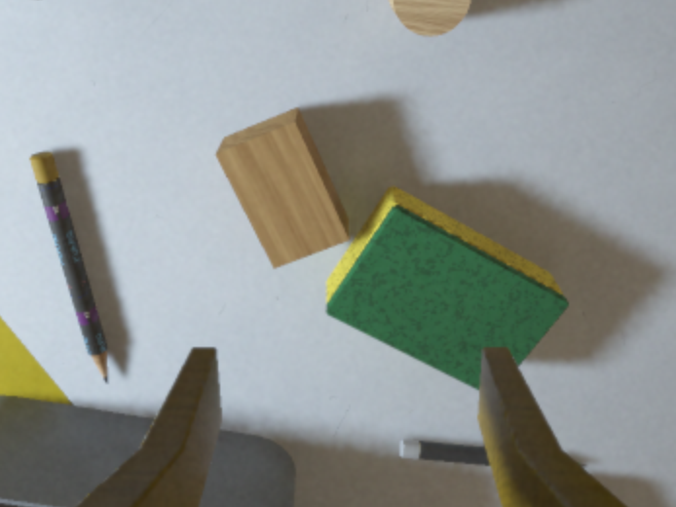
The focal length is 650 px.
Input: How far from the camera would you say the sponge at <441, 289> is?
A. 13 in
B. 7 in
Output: A
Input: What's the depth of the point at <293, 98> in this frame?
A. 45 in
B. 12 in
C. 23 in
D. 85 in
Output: B
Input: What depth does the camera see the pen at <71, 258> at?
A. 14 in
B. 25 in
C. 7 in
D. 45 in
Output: A
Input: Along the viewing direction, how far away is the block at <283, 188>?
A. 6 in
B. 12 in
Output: B
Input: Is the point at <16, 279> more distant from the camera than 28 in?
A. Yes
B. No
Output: B
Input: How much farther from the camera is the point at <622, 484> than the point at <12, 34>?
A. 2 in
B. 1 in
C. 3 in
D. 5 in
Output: D
